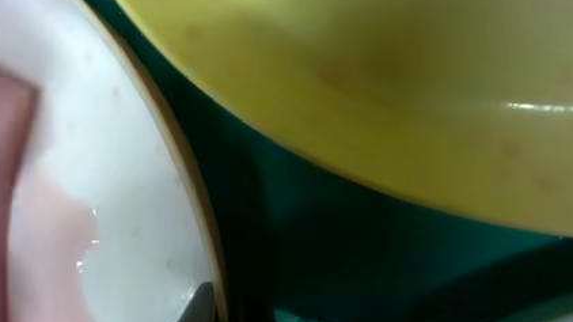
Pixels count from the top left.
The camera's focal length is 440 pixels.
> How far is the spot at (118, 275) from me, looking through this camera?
10.6 centimetres.
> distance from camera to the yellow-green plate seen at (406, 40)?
8.7 centimetres.
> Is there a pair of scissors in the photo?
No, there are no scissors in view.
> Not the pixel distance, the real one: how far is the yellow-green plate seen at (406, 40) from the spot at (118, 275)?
8.5 centimetres.
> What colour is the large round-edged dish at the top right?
The dish at the top right is yellow.
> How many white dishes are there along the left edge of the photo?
Just one.
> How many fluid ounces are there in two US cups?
There are 16 US fluid ounces in two US cups.
